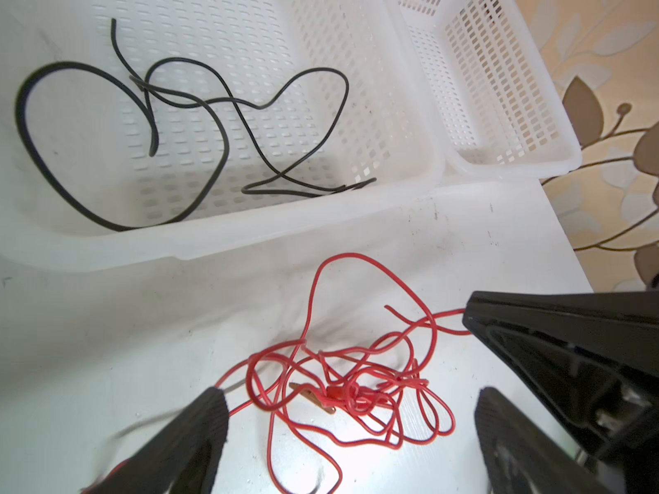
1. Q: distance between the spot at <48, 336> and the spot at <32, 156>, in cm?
11.2 cm
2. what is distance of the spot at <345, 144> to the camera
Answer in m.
0.292 m
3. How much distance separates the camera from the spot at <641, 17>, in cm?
36.3 cm
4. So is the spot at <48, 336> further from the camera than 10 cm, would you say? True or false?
True
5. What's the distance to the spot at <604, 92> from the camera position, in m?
0.416 m
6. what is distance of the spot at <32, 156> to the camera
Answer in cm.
13.6 cm
